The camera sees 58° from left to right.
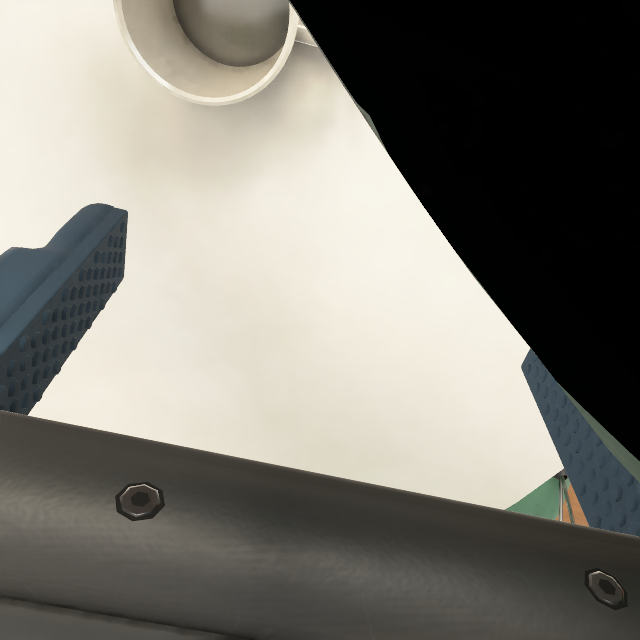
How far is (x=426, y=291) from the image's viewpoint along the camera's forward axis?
46.6cm

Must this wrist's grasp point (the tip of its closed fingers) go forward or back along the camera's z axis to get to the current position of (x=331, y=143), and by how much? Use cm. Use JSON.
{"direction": "forward", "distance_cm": 25.4}

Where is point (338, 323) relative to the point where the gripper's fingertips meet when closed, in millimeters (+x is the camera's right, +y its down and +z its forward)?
(11, 10, 333)

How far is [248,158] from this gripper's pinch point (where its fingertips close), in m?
0.289

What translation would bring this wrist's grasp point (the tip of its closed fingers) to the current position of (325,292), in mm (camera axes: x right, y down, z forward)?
(0, -15, 318)

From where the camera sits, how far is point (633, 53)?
4.2 centimetres

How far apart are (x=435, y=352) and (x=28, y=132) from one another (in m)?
0.358

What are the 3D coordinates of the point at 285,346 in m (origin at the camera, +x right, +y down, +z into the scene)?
(-0.030, 0.023, 0.500)

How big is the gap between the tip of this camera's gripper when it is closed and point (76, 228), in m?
0.065

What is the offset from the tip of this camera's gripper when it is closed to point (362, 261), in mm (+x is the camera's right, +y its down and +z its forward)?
(29, -39, 302)

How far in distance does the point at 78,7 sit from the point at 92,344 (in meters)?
0.265

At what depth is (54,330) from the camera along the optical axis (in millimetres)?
110

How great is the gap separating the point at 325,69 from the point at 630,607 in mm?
376

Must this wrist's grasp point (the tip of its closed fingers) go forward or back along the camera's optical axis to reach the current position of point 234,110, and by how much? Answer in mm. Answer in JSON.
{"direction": "forward", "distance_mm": 244}

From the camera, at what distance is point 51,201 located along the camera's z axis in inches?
17.21

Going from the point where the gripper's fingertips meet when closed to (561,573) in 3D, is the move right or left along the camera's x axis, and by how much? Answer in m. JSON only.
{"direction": "right", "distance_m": 0.022}

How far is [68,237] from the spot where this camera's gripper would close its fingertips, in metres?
0.066

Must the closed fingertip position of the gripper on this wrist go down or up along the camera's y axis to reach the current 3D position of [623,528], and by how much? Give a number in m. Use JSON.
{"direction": "down", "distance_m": 0.046}

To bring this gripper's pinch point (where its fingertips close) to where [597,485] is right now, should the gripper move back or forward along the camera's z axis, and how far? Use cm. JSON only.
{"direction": "back", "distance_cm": 3.7}

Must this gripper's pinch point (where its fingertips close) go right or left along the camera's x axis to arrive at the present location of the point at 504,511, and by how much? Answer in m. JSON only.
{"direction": "right", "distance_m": 0.017}
